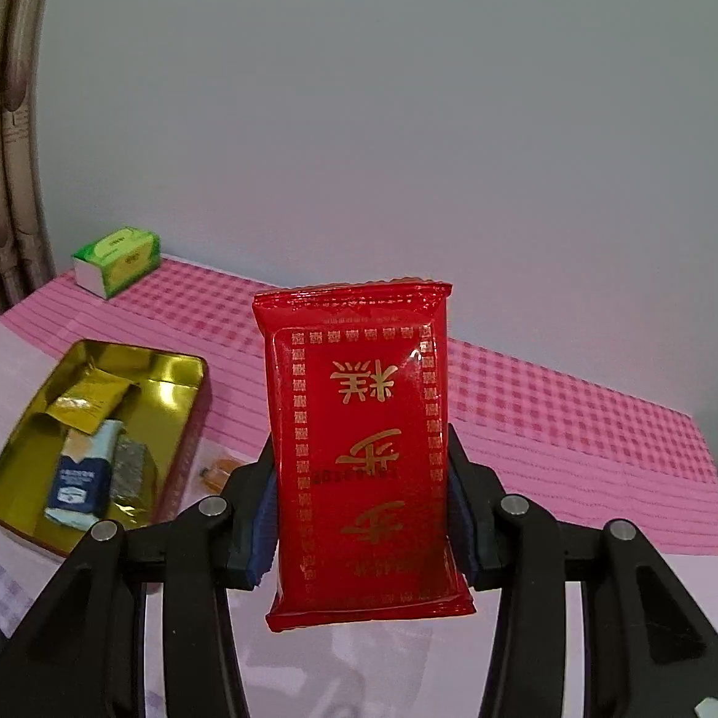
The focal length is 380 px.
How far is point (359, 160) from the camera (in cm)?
46.2
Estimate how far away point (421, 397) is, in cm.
9.9
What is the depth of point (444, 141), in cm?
42.0
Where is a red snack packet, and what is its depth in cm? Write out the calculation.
Location: (356, 358)
Endpoints: (276, 460), (445, 448)
Span in the image = sqrt((445 - 276)**2 + (460 - 448)**2) = 169 px
Physical span ~ 4.5 cm
Distance from the camera = focal length * physical span / span in the image = 380 * 4.5 / 169 = 10.1 cm
